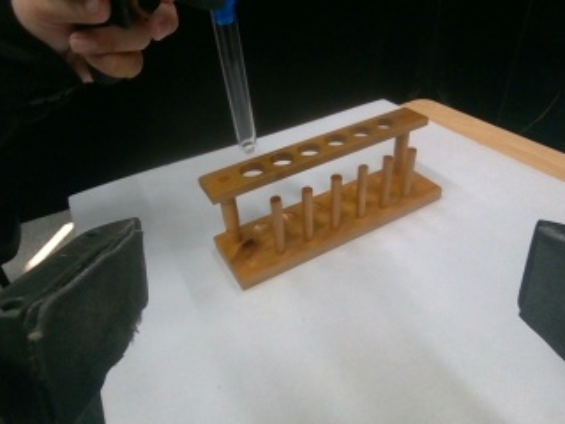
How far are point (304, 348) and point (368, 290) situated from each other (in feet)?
0.254

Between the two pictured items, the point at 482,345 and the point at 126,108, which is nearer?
the point at 482,345

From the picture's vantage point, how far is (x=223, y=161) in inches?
20.73

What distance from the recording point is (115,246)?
7.7 cm

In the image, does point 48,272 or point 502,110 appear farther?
point 502,110

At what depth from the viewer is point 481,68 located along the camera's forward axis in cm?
138.0

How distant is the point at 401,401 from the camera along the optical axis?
0.250 metres

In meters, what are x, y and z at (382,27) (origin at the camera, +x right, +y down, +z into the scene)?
(0.368, -0.679, 1.397)

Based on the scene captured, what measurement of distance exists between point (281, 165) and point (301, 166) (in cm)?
1.7

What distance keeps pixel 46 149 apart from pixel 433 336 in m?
1.325

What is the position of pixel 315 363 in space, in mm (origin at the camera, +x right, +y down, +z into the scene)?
(24, 110, 278)

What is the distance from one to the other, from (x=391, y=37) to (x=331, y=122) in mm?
1050

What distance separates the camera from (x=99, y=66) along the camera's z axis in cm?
28.1

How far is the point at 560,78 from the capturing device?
1253mm

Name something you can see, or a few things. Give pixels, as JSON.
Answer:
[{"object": "wooden tube rack", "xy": [325, 204]}]

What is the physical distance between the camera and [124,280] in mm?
79

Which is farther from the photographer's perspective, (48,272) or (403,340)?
(403,340)

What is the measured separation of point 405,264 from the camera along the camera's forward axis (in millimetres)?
347
